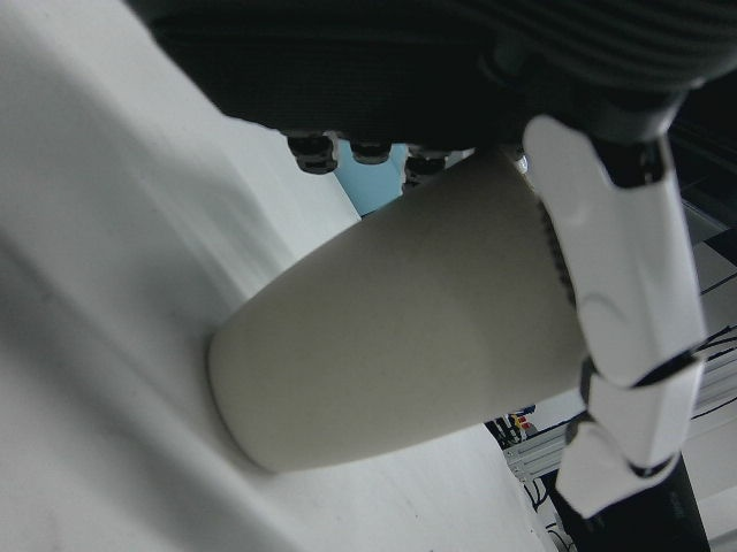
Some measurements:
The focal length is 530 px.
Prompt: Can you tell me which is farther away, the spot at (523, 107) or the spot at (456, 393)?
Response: That's the spot at (456, 393).

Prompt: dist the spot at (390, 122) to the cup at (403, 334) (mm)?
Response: My estimate is 52 mm.

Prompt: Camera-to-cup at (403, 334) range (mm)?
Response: 125 mm, roughly.

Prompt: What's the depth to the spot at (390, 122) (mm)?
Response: I'd estimate 93 mm.

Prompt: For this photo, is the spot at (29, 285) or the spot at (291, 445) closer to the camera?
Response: I'd say the spot at (29, 285).

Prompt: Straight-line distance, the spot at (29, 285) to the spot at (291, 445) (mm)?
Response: About 78 mm apart.

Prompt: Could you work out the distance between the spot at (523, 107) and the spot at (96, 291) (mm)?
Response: My estimate is 112 mm.

